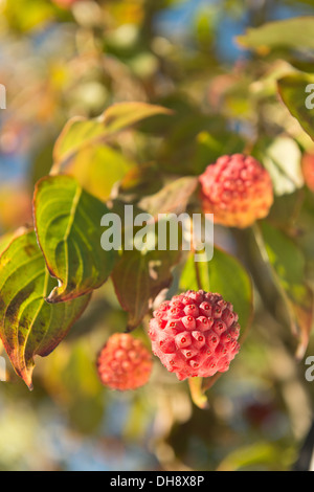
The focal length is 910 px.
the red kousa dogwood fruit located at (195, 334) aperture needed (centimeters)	2
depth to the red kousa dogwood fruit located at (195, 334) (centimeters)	22
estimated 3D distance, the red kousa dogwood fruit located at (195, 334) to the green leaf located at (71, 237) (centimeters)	4
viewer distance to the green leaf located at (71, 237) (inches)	9
